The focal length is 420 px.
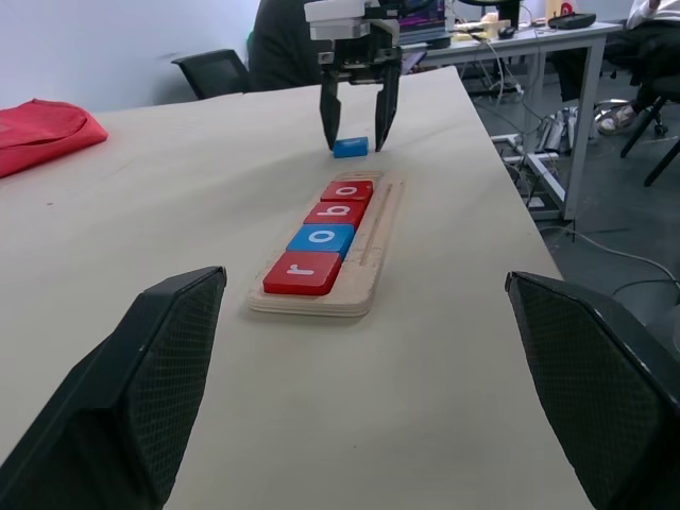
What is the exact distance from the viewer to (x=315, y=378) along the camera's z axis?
0.519 ft

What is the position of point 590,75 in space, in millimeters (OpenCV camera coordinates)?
(741, -537, 1220)

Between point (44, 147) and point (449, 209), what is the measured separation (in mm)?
513

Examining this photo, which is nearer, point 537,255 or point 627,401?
point 627,401

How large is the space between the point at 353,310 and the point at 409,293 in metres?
0.03

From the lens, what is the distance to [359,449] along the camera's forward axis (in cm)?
12.7

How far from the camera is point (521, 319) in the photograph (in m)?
0.10

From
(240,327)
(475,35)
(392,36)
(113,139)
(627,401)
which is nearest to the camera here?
(627,401)

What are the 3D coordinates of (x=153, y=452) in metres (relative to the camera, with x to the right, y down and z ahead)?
(-0.029, 0.030, 0.064)

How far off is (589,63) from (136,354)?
1487mm

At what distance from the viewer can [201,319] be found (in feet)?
0.28

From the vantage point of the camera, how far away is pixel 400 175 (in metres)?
0.32

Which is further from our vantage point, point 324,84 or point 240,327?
point 324,84

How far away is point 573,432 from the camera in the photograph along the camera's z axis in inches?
2.96

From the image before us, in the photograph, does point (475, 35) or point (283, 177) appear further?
point (475, 35)

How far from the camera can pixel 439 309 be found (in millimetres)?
183

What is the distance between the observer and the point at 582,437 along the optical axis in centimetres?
7.2

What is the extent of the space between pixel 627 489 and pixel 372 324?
0.12 m

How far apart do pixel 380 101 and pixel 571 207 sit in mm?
1331

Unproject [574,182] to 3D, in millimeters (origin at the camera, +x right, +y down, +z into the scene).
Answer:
(794, -253, 1403)

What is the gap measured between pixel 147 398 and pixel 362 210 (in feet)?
0.69

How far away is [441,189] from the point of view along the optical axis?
0.950 feet

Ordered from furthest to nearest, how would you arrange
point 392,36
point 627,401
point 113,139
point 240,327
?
point 113,139
point 392,36
point 240,327
point 627,401
